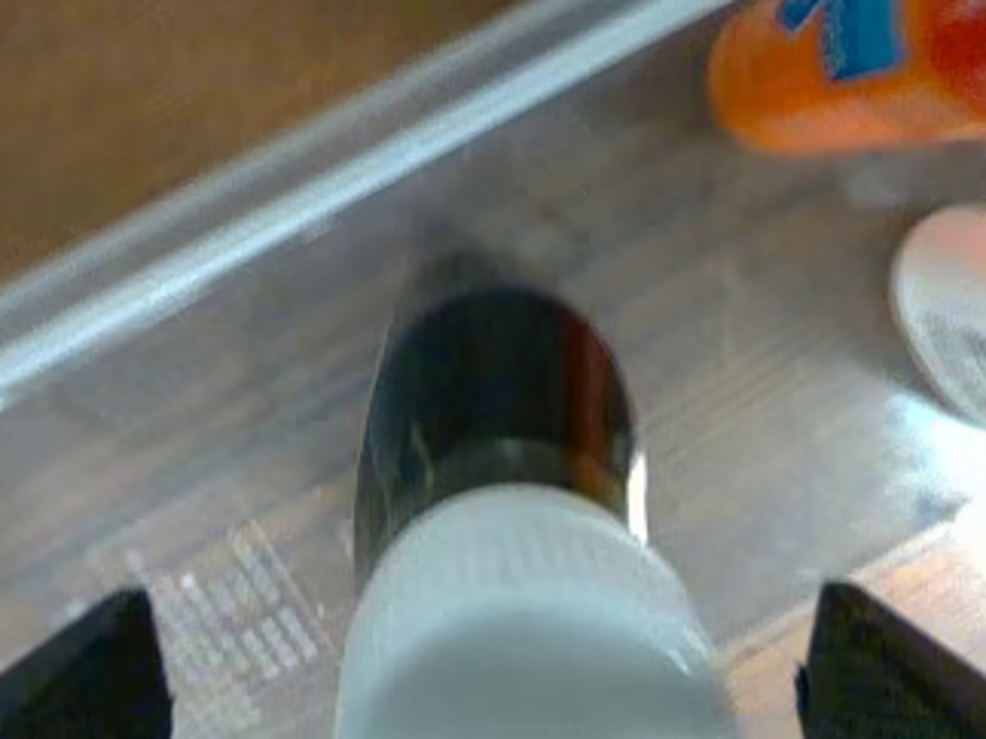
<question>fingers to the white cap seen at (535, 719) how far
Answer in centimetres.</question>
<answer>1.8 centimetres.</answer>
